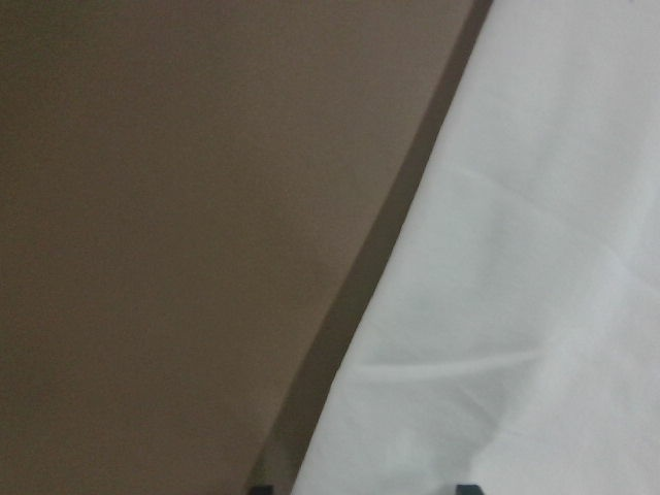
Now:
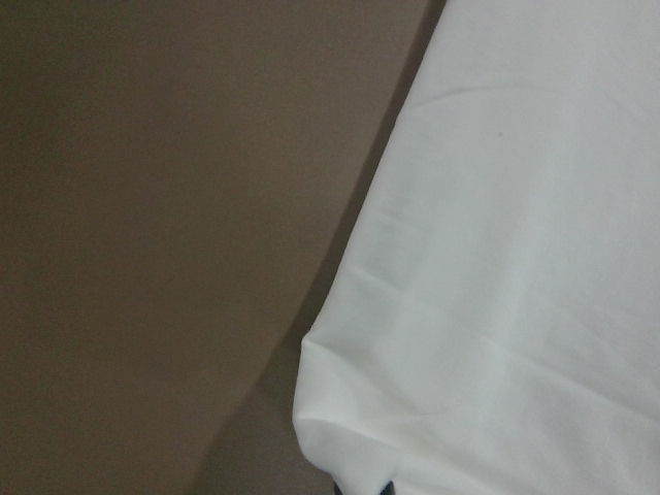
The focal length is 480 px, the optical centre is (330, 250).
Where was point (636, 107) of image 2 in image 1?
out of view
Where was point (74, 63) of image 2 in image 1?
out of view
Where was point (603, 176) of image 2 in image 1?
out of view
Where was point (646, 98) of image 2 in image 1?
out of view
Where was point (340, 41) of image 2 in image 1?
out of view
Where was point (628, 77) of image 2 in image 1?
out of view
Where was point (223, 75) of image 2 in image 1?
out of view
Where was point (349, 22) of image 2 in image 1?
out of view
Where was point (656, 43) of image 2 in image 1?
out of view
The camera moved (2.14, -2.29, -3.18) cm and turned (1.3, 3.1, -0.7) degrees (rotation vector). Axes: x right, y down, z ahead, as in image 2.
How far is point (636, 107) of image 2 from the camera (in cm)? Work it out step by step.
Match in image 1: out of view, so can't triangulate
Depth ≈ 21.5 cm
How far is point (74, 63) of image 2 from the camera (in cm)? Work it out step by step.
Match in image 1: out of view, so can't triangulate
Depth ≈ 17.7 cm
